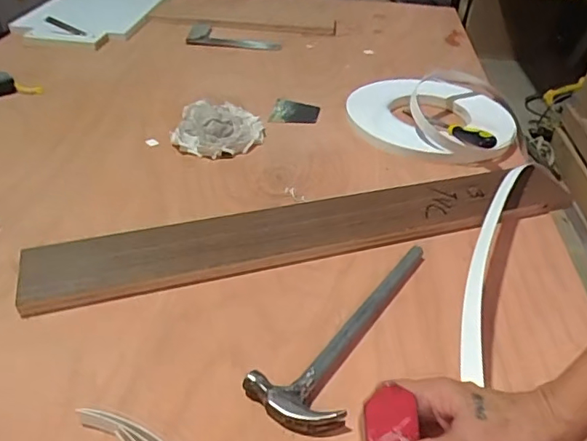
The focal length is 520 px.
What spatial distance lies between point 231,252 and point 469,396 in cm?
37.7

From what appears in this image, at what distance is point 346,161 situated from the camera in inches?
35.76

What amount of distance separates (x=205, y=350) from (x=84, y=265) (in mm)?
184

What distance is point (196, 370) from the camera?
1.829 feet

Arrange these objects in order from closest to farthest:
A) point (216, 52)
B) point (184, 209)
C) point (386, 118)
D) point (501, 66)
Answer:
1. point (184, 209)
2. point (386, 118)
3. point (216, 52)
4. point (501, 66)

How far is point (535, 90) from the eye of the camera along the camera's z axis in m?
2.075

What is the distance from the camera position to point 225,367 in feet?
1.851

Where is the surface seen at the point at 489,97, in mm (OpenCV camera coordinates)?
(403, -252, 1072)

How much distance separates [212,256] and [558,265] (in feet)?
1.561

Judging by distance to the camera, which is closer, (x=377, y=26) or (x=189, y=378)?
(x=189, y=378)

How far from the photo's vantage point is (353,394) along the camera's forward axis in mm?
534

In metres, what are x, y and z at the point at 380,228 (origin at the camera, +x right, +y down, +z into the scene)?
(0.123, 0.012, 0.737)

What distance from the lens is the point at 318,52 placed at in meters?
1.273

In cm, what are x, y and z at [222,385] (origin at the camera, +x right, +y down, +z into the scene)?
(-7.4, 17.2, 54.6)

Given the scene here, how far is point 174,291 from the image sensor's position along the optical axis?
631 millimetres

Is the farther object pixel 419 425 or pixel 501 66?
pixel 501 66

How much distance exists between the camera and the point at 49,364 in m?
0.542

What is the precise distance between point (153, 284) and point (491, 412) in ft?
1.350

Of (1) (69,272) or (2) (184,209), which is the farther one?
(2) (184,209)

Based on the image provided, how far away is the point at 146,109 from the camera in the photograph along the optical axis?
1054mm

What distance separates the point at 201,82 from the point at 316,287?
0.628 meters

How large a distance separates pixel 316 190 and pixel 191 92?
454 mm

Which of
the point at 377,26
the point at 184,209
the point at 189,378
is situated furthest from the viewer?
the point at 377,26
